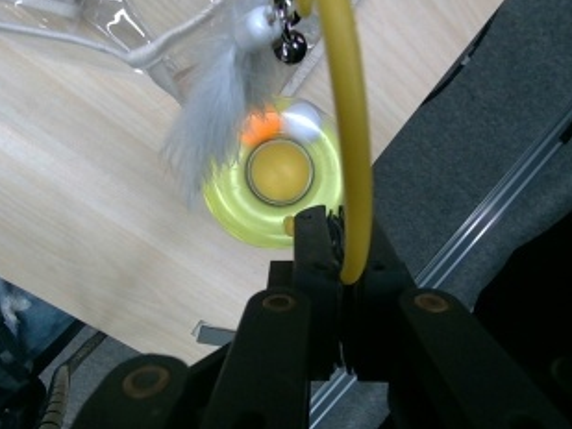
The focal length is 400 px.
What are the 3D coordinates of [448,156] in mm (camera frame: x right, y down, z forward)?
(472, -169, 1148)

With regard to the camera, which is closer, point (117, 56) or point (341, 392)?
point (117, 56)

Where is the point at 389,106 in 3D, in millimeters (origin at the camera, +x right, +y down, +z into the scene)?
(109, -114, 418)

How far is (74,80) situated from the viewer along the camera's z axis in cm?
36.2

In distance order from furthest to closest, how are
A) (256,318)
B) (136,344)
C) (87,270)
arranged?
(136,344), (87,270), (256,318)

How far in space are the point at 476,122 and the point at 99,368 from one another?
1.286 meters

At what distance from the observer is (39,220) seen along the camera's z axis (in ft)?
1.270

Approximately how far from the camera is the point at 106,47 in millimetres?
359

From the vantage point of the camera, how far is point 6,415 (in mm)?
562

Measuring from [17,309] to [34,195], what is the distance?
128 millimetres

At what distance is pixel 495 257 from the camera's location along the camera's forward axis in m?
1.257

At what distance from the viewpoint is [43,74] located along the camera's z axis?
14.05 inches

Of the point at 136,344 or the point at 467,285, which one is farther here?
the point at 467,285

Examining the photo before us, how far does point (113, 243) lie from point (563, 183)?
52.73 inches

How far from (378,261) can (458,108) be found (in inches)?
46.25

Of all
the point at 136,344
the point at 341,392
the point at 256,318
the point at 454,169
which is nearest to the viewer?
the point at 256,318

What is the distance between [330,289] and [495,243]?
1.337 m

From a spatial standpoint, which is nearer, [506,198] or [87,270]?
[87,270]

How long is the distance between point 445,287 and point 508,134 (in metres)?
0.502

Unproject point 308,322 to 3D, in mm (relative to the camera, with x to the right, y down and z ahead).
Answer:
(4, 18, 67)

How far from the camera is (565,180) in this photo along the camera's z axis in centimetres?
123.0

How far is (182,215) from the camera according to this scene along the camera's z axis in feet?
1.342

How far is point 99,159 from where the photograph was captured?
38.2 cm
